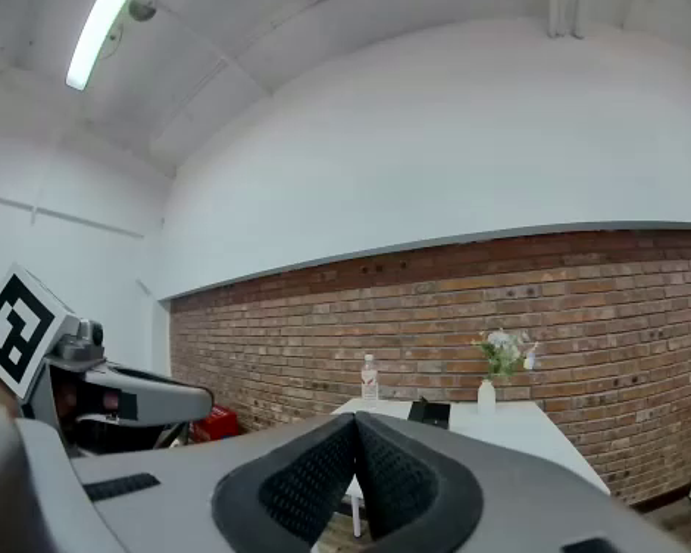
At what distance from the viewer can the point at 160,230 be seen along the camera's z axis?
2.26 metres

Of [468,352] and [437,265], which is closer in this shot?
[468,352]

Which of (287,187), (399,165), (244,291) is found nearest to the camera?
(399,165)

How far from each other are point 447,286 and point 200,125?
288.2cm

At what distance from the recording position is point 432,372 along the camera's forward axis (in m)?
0.86

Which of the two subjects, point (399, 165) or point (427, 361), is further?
point (399, 165)

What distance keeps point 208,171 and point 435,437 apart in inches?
100.82

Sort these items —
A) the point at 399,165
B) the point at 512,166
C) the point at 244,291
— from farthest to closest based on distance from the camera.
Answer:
the point at 244,291 → the point at 399,165 → the point at 512,166

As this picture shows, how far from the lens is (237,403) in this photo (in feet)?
4.52

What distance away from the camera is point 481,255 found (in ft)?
2.86

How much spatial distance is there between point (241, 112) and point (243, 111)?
0.067 feet

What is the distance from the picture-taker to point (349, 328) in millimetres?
1089

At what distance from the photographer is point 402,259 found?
3.400 feet

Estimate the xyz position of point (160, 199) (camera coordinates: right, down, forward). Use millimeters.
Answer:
(-2287, -1017, 2307)

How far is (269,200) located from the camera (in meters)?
1.34

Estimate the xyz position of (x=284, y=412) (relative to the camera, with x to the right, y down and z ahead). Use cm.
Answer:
(-37.8, 81.3, 117.2)

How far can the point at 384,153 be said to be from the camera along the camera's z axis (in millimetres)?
1032

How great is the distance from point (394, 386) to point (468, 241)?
2.400ft

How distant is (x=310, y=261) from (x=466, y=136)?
94.6 centimetres

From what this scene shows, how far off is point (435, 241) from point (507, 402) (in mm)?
735

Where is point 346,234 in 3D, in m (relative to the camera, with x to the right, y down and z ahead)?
(0.003, -0.195, 1.034)

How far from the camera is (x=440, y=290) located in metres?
0.93

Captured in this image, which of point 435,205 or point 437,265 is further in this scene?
point 437,265
